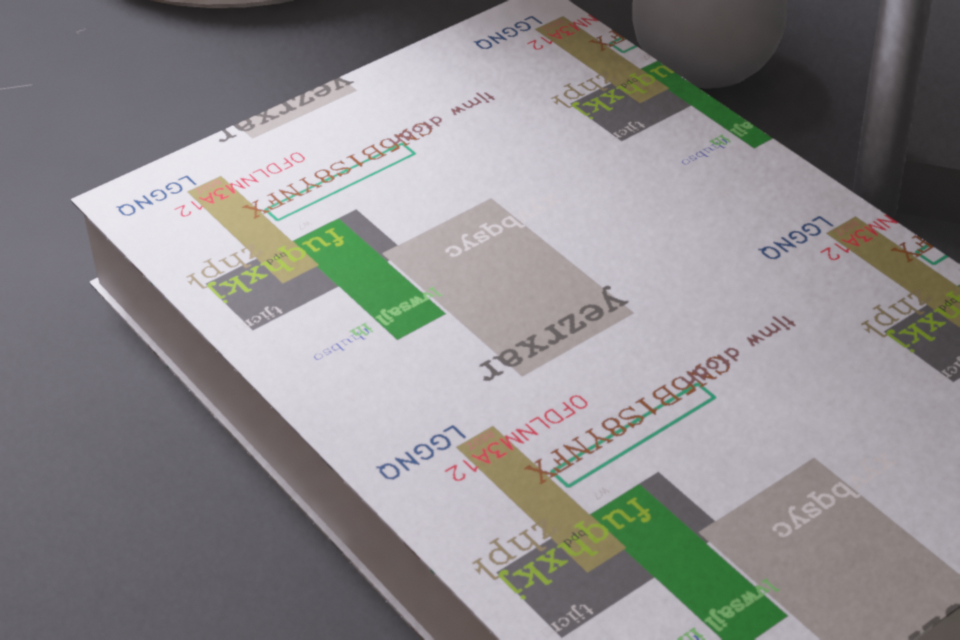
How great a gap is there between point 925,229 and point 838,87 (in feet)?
0.209

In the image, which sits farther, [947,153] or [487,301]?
[947,153]

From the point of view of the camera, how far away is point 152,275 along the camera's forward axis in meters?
0.432

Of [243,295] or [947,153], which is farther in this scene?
[947,153]

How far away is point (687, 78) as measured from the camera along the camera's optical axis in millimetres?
512

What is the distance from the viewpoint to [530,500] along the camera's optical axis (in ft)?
1.243

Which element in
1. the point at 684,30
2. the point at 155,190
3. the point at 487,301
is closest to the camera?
the point at 487,301

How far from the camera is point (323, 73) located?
0.537m

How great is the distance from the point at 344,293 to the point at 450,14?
0.158 metres

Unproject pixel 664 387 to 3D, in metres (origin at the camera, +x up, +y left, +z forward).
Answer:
(-0.015, -0.040, 0.401)

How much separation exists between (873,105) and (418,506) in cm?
16.4

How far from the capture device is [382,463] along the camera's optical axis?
38.7 centimetres

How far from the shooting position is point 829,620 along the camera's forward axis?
13.97 inches

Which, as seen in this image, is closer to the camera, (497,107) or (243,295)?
(243,295)

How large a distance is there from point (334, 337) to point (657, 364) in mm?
72

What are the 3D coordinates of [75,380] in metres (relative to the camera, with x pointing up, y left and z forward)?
(-0.015, 0.097, 0.447)

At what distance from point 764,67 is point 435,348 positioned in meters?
0.171

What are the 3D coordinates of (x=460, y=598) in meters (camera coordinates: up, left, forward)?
(-0.054, 0.004, 0.361)

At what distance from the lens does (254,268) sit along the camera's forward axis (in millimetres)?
433

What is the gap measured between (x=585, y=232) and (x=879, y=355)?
0.249 feet

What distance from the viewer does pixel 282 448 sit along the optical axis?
0.412m

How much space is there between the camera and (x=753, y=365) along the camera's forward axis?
0.406 metres

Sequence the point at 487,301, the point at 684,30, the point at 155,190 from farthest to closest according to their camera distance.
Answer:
the point at 684,30, the point at 155,190, the point at 487,301
